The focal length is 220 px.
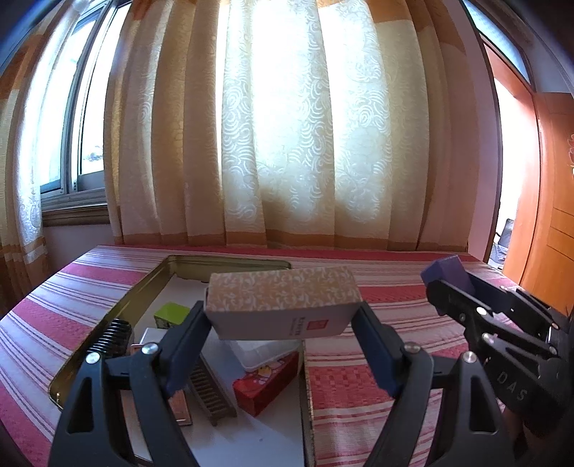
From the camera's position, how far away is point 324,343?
23.4cm

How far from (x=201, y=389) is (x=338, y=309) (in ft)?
0.438

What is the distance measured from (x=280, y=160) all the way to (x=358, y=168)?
180 mm

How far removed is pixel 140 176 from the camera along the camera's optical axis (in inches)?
16.20

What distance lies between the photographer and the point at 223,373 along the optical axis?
0.588ft

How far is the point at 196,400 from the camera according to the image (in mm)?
136

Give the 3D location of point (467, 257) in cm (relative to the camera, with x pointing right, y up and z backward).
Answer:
(60.4, -3.6, -51.8)

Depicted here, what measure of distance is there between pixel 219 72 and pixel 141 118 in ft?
0.656

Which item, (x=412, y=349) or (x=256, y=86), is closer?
(x=412, y=349)

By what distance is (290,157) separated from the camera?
0.450 meters

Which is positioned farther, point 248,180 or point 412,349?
point 248,180

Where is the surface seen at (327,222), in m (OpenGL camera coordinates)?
(0.108, 0.055, -0.496)

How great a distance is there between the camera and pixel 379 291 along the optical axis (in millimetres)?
347

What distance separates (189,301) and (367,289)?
0.288m

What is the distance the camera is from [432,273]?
0.130 metres

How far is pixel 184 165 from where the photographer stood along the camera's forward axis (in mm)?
415

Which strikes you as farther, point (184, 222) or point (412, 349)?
point (184, 222)

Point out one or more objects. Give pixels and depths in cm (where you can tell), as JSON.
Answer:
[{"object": "clear plastic box", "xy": [264, 353]}, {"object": "green box", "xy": [172, 314], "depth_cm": 20.9}, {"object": "brown comb", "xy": [211, 392], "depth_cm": 14.1}, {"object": "open gold tin tray", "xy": [150, 283], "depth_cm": 26.1}, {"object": "wooden door", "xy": [551, 232]}, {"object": "window", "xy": [64, 143]}]
